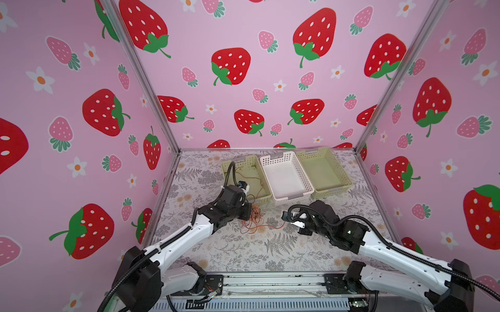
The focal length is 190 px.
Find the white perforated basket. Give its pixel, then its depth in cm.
(284, 175), 109.0 cm
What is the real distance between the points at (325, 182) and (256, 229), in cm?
47.2
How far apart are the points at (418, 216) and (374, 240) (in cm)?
46.5
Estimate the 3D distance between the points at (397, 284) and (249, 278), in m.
0.512
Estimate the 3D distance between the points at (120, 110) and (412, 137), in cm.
124.1
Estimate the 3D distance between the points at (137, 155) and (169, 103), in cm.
33.1
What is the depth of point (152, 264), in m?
0.425
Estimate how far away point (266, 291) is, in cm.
74.4
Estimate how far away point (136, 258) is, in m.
0.416
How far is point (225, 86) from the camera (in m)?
0.945
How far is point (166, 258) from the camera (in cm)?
43.9
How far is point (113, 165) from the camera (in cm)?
72.7
